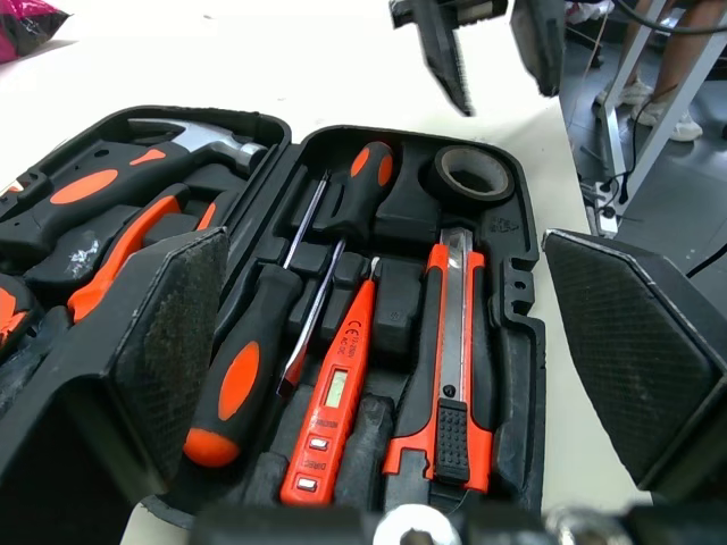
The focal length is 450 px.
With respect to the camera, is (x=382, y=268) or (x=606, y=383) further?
(x=382, y=268)

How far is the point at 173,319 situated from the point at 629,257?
7.4 cm

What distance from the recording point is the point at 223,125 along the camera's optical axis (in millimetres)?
320

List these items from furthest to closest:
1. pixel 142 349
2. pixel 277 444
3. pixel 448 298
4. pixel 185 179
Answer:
1. pixel 185 179
2. pixel 448 298
3. pixel 277 444
4. pixel 142 349

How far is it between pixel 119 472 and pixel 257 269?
0.171m

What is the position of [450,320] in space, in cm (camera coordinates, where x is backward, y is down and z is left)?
(-20.8, 2.3, -4.0)

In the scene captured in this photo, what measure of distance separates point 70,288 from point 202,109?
16.3 centimetres

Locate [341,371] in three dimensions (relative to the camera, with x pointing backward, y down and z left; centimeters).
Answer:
(-19.0, 4.2, 1.0)

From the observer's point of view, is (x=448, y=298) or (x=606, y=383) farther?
(x=448, y=298)

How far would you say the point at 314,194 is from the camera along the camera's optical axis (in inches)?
10.72

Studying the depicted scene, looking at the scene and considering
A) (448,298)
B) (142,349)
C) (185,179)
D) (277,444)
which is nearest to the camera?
(142,349)

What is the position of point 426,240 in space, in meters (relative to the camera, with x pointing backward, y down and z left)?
(-0.249, -0.018, -0.034)

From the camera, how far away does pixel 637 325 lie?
68mm

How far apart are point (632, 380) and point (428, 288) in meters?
0.153

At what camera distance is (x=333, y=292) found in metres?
0.222

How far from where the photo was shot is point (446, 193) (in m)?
0.268

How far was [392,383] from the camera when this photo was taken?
0.658ft

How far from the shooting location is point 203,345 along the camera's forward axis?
0.082 m

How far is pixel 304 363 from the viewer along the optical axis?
20.1cm

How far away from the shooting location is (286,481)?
0.513 ft

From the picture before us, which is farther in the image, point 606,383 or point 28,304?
point 28,304

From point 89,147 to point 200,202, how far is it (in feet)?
0.306

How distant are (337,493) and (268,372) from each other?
0.056 metres
